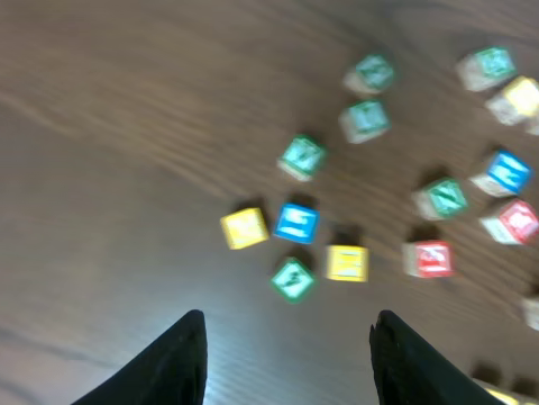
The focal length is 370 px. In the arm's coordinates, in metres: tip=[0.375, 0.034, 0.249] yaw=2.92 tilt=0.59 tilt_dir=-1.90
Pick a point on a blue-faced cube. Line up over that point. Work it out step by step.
Blue-faced cube: at (298, 223)
Where the gripper would land: (266, 273)
Gap right in the picture ≈ 0.028 m
Gap up in the picture ≈ 0.046 m
Picture right, in the arm's axes = (cos(yaw), sin(yaw)) = (cos(2.92), sin(2.92)) = (-0.976, 0.220)
Picture up, in the arm's axes = (-sin(yaw), cos(yaw)) = (-0.220, -0.976)
Move = gap right · picture right + gap up · picture up = 0.028 · (-0.976, 0.220) + 0.046 · (-0.220, -0.976) = (-0.037, -0.039) m
New position = tip + move = (0.375, 0.034) + (-0.037, -0.039) = (0.338, -0.005) m
Distance to move = √((-0.037)² + (-0.039)²) = 0.054 m
Lined up to begin with (within 0.02 m)? 0.054 ≥ 0.02, so no
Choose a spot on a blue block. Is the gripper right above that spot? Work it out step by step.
Blue block: at (510, 170)
Where the gripper would land: (266, 273)
Gap right in the picture ≈ 0.228 m
Gap up in the picture ≈ 0.098 m
Picture right, in the arm's axes = (cos(yaw), sin(yaw)) = (cos(2.92), sin(2.92)) = (-0.976, 0.220)
Picture up, in the arm's axes = (-sin(yaw), cos(yaw)) = (-0.220, -0.976)
Move = gap right · picture right + gap up · picture up = 0.228 · (-0.976, 0.220) + 0.098 · (-0.220, -0.976) = (-0.244, -0.045) m
New position = tip + move = (0.375, 0.034) + (-0.244, -0.045) = (0.131, -0.011) m
Distance to move = √((-0.244)² + (-0.045)²) = 0.248 m
Lined up (within 0.02 m)? 0.248 ≥ 0.02, so no
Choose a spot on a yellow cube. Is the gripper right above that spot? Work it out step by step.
Yellow cube: at (347, 258)
Where the gripper would land: (266, 273)
Gap right in the picture ≈ 0.071 m
Gap up in the picture ≈ 0.015 m
Picture right, in the arm's axes = (cos(yaw), sin(yaw)) = (cos(2.92), sin(2.92)) = (-0.976, 0.220)
Picture up, in the arm's axes = (-sin(yaw), cos(yaw)) = (-0.220, -0.976)
Move = gap right · picture right + gap up · picture up = 0.071 · (-0.976, 0.220) + 0.015 · (-0.220, -0.976) = (-0.073, 0.001) m
New position = tip + move = (0.375, 0.034) + (-0.073, 0.001) = (0.302, 0.035) m
Distance to move = √((-0.073)² + 0.001²) = 0.073 m
Lined up (within 0.02 m)? 0.073 ≥ 0.02, so no
